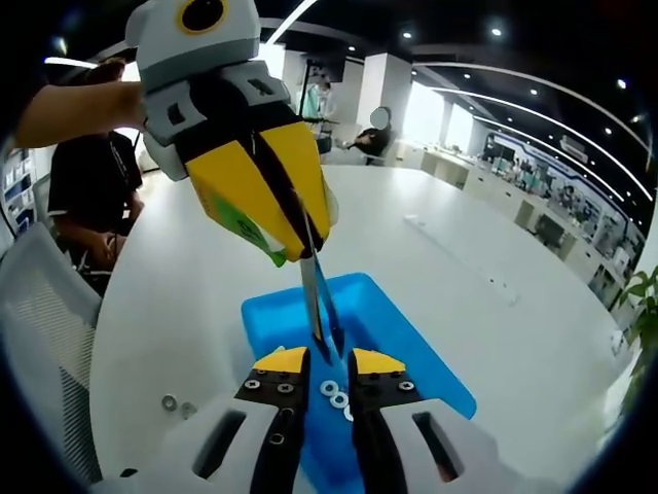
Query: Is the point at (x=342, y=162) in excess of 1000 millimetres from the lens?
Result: Yes
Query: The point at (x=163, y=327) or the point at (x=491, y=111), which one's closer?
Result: The point at (x=163, y=327) is the nearer one.
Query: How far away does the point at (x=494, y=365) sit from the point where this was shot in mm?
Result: I'd estimate 177 millimetres.
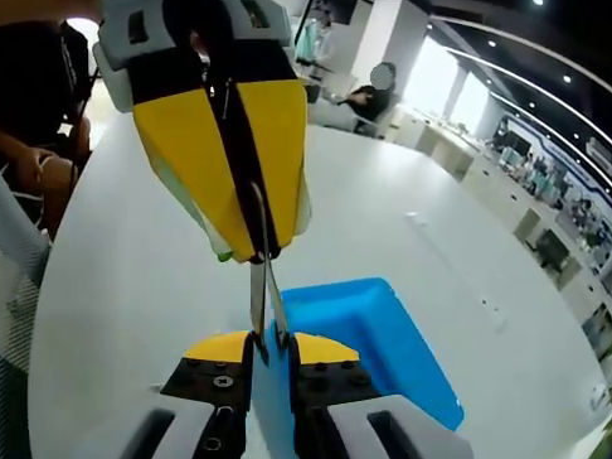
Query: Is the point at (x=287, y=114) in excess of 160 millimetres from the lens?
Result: No
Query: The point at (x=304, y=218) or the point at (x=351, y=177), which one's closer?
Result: The point at (x=304, y=218) is the nearer one.
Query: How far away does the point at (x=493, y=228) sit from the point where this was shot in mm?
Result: I'd estimate 709 millimetres.
